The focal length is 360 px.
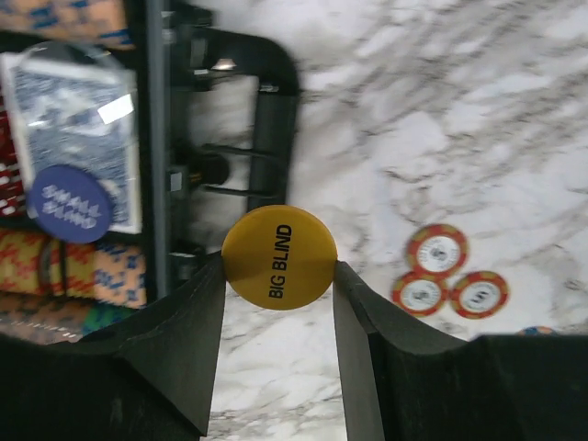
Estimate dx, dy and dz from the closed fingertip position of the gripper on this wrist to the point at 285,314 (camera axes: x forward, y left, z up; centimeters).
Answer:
(12.0, 0.2, -4.8)

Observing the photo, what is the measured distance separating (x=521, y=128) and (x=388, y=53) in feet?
0.29

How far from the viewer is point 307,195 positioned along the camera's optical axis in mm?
228

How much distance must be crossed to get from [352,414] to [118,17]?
17.2 cm

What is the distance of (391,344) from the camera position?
0.206ft

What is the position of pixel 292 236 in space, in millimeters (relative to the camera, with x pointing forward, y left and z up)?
(142, 2, -5)

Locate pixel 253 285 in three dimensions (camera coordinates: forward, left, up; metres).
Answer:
(0.152, 0.018, -0.025)

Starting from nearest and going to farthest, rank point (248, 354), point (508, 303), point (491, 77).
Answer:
1. point (491, 77)
2. point (508, 303)
3. point (248, 354)

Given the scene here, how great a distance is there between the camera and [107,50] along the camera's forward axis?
167mm

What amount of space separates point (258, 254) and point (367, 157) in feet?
0.34

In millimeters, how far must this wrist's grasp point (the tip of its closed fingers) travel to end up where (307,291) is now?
15

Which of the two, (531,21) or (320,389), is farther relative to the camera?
(320,389)

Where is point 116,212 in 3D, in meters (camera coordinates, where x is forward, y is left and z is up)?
(0.207, 0.104, 0.007)

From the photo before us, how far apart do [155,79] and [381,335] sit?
14.1 centimetres

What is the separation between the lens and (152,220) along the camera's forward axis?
0.19 metres

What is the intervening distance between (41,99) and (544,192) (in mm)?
287

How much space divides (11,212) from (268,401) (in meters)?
0.24

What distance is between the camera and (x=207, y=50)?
15.9cm

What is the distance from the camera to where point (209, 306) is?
11.3 centimetres

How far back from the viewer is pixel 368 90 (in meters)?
0.20

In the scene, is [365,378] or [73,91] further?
[73,91]

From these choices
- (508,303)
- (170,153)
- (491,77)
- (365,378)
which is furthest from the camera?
(508,303)

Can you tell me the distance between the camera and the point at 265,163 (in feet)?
0.65

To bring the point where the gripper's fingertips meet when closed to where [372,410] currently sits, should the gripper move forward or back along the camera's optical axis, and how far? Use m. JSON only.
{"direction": "back", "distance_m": 0.079}

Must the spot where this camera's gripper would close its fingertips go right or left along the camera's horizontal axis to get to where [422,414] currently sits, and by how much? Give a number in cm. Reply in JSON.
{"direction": "right", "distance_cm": 2.5}

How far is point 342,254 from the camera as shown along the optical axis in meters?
0.24

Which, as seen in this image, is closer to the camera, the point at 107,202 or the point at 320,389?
the point at 107,202
